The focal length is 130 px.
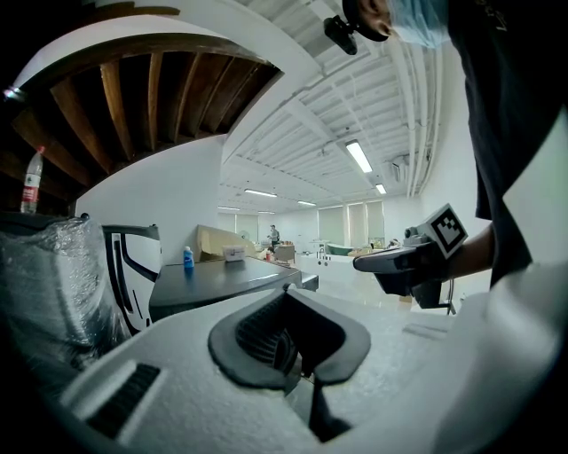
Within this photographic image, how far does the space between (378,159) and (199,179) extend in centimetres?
338.2

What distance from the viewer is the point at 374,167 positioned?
2.919 meters

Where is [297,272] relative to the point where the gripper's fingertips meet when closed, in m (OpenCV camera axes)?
(0.054, 0.182, 0.497)

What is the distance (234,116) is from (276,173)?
2.009 meters

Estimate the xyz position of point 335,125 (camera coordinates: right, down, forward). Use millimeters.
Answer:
(802, -1535, 1743)

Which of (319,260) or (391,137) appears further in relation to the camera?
(319,260)

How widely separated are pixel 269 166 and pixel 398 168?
3.120m

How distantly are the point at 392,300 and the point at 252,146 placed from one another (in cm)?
400.0

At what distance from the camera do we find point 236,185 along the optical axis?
433.1 cm

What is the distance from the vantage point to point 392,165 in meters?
2.380

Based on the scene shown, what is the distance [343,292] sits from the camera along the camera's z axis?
102.25 inches

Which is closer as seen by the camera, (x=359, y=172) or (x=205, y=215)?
(x=205, y=215)

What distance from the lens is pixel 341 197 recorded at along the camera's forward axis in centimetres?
524.7

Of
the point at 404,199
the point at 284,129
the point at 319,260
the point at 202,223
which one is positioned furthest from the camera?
the point at 404,199

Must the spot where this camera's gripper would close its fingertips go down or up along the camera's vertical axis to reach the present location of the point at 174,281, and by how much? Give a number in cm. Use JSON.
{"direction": "down", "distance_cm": 18.0}

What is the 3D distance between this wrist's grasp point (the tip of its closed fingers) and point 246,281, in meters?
0.443

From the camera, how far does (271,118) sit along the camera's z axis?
53.86 inches

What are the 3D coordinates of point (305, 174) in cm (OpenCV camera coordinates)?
(60.3, -140.6, 367.3)

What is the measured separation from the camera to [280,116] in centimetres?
164.1

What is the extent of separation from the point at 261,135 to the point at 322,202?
4083 millimetres

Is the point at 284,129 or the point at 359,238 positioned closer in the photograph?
the point at 284,129

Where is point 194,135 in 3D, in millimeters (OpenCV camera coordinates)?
(-1168, -1145, 1353)

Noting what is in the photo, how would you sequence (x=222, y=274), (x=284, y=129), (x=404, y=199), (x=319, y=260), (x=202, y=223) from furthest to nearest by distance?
1. (x=404, y=199)
2. (x=319, y=260)
3. (x=284, y=129)
4. (x=202, y=223)
5. (x=222, y=274)

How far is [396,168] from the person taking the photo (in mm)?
2399

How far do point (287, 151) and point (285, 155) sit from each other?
16.7 centimetres

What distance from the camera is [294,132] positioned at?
1.972 m

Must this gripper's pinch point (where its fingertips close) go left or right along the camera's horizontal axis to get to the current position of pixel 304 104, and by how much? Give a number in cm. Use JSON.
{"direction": "right", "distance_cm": 25.4}
